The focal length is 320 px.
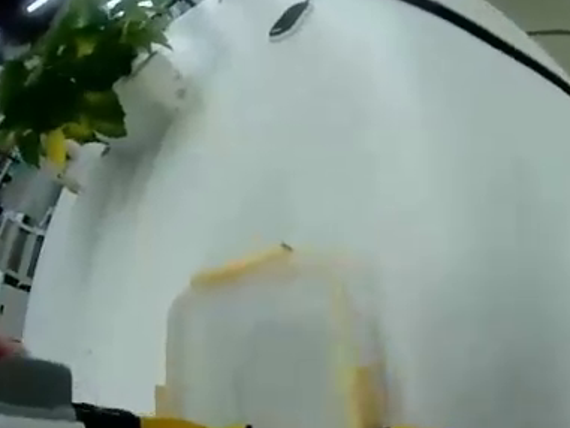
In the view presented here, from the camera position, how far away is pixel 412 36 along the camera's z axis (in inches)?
11.83

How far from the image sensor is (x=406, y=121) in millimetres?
239

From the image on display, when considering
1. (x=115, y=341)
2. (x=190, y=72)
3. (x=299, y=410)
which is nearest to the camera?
(x=299, y=410)

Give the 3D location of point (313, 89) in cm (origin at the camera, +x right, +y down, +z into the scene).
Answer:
(2.8, -13.9, 32.9)

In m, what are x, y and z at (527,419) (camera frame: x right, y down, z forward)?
(0.124, 0.098, 0.099)

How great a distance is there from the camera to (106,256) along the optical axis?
0.420 m

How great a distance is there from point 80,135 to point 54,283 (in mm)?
386

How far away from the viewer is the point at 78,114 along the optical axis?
1.205 ft

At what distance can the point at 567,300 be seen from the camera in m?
0.117

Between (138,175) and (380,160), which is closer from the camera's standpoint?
(380,160)

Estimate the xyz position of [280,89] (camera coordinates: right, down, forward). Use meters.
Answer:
(-0.008, -0.154, 0.366)

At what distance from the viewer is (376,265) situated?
0.193m

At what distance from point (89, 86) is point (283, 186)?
0.348m

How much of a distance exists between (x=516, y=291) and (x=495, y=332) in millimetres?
27

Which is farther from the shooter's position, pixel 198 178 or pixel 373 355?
pixel 198 178

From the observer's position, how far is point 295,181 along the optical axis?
0.268 meters

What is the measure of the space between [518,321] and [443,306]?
0.150 ft

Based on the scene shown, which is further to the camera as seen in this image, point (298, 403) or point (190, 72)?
point (190, 72)

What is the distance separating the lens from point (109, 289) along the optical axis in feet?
1.222

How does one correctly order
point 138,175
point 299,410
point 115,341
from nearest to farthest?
point 299,410, point 115,341, point 138,175

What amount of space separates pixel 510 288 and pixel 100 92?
0.521 m

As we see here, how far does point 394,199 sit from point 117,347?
13.01 inches

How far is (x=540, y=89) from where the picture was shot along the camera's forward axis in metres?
0.187
